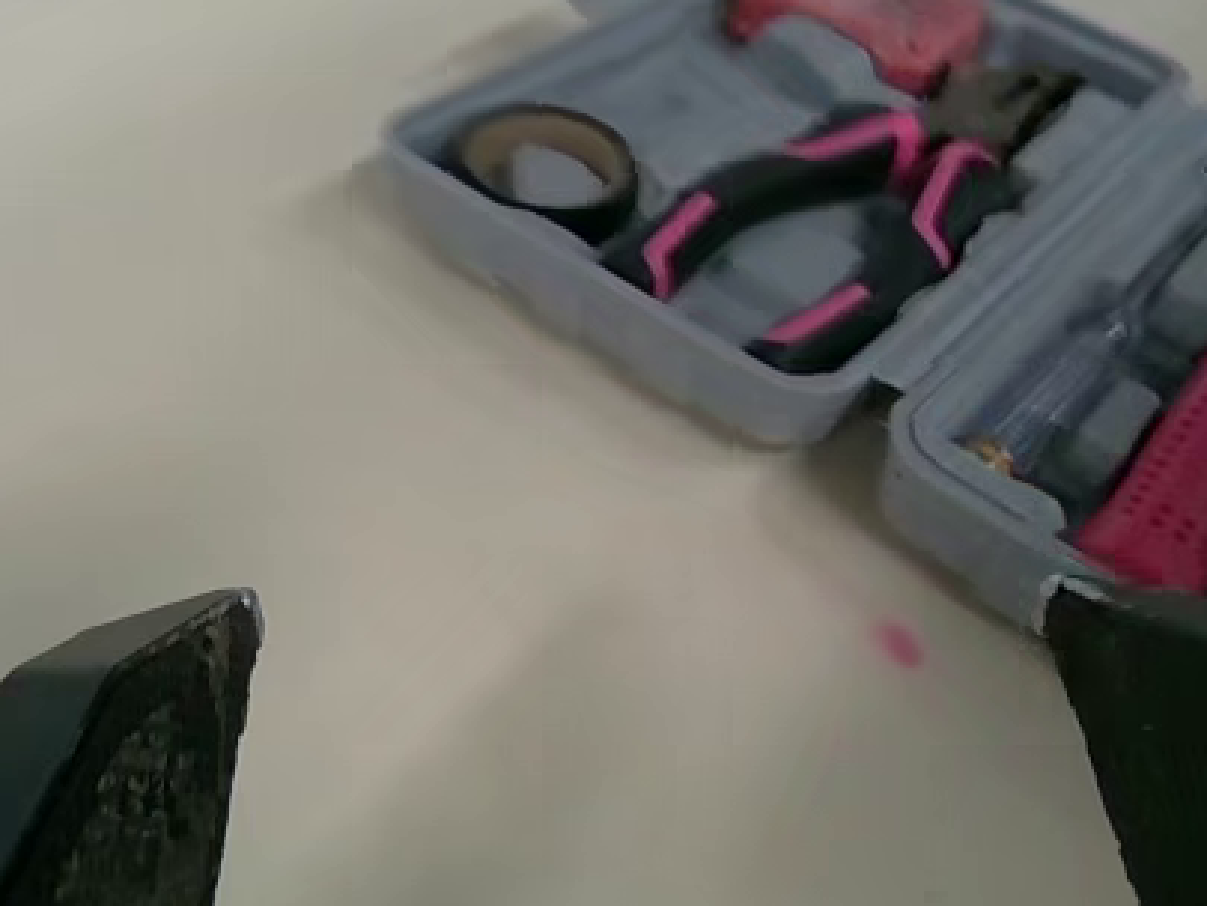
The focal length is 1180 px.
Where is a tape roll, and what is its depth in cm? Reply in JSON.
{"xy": [487, 147], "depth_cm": 24.3}
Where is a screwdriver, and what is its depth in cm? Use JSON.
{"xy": [1169, 528], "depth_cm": 19.5}
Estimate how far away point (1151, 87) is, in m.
0.30
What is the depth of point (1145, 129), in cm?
28.4
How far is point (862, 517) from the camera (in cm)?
20.6
